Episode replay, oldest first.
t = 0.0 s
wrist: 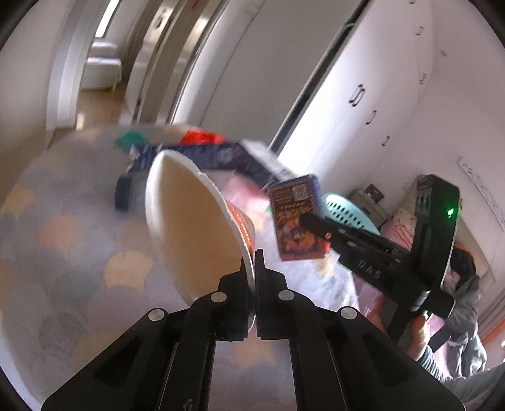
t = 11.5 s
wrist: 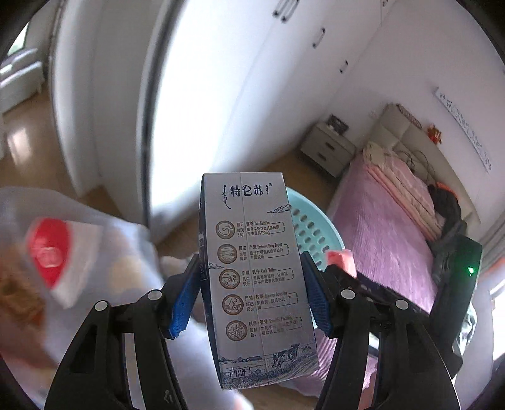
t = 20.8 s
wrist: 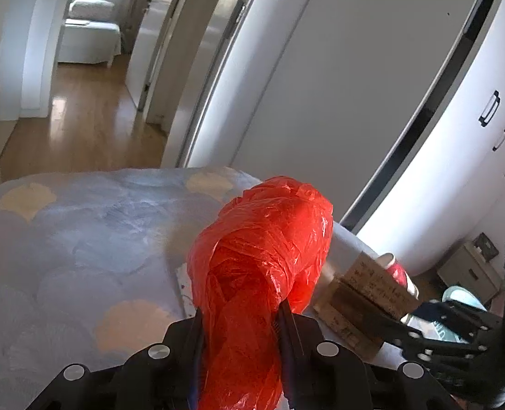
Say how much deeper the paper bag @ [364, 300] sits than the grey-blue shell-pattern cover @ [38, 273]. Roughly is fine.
0.07 m
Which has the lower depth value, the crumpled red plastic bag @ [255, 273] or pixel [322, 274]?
the crumpled red plastic bag @ [255, 273]
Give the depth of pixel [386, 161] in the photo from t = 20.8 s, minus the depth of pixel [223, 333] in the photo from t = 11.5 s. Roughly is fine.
0.51 m
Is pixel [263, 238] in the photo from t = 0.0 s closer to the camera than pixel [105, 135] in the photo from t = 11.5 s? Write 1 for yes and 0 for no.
1
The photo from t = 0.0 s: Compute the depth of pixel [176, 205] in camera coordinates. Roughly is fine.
0.12 m
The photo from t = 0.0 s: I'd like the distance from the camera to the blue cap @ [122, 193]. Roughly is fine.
0.19 m
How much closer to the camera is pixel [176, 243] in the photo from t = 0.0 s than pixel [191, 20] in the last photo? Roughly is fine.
1.49 m
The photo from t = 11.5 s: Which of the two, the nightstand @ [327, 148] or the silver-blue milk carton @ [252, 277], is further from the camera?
the nightstand
